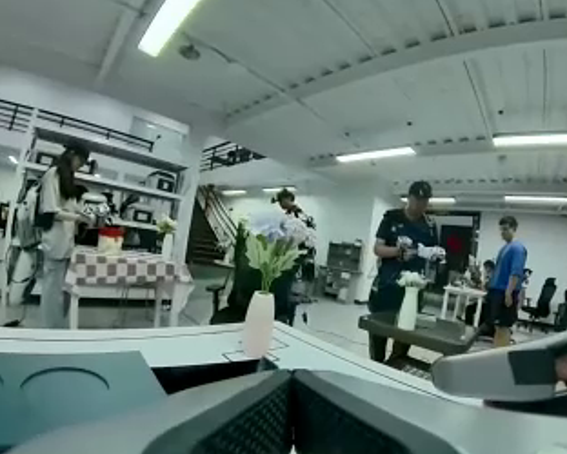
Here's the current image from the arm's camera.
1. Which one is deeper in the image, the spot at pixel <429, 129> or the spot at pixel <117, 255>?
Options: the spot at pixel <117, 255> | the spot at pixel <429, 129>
the spot at pixel <429, 129>
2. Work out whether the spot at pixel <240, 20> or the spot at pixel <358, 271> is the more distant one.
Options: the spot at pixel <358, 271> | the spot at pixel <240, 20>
the spot at pixel <358, 271>
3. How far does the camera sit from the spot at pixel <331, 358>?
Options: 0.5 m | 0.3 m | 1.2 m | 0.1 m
0.5 m
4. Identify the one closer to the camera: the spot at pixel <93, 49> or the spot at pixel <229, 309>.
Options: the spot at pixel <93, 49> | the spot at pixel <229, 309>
the spot at pixel <229, 309>
